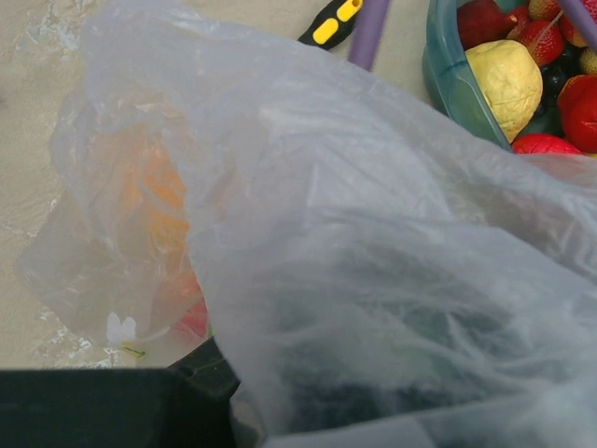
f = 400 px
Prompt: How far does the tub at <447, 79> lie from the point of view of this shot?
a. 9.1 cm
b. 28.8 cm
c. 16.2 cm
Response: b.

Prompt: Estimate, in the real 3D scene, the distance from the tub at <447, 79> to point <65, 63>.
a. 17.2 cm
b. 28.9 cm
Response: b.

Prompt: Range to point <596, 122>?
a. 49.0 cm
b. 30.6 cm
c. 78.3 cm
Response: b.

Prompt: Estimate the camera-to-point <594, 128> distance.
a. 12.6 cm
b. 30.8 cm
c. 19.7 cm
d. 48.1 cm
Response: b.

